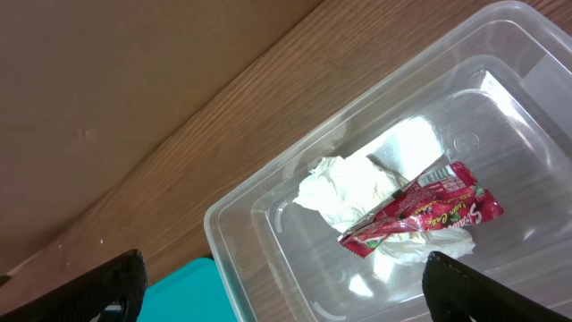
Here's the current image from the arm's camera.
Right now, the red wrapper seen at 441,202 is 20 centimetres from the gripper tips.
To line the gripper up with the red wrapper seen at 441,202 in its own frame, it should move 13 centimetres right and 6 centimetres down.
